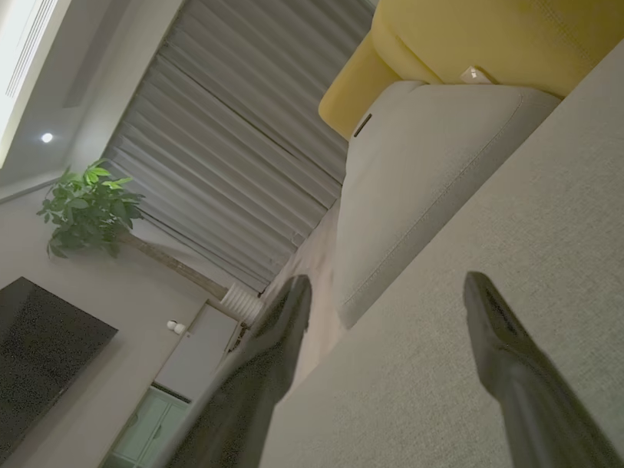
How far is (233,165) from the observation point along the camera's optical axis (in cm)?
397.1

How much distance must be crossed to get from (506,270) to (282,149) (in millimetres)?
3725

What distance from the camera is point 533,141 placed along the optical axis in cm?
36.9

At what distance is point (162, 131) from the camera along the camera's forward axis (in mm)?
3943

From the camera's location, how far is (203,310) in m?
3.211

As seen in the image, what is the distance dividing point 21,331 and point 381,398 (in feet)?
9.588

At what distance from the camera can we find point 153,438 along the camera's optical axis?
2.207 metres

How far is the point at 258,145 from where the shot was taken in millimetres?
3878

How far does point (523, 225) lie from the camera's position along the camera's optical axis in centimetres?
27.8

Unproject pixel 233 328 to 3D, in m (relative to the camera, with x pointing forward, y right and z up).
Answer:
(3.241, -0.632, -0.783)

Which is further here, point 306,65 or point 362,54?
point 306,65

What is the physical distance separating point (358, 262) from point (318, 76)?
10.603ft

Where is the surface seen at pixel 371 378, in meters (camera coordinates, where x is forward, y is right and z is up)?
(0.339, 0.054, -0.133)

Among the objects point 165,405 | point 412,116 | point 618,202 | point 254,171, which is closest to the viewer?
point 618,202

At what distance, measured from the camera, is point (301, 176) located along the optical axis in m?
3.933

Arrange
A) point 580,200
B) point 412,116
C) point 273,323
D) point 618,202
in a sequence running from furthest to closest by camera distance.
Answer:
point 412,116 → point 580,200 → point 618,202 → point 273,323

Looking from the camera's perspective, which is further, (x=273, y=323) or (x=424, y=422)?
(x=424, y=422)

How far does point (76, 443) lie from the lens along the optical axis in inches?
91.11

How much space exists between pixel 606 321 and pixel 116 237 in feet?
12.760

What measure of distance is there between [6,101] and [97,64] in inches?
34.16

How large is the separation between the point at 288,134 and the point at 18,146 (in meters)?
2.165

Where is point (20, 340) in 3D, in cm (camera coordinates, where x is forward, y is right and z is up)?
(250.9, -172.5, -64.0)

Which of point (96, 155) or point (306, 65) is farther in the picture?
point (96, 155)
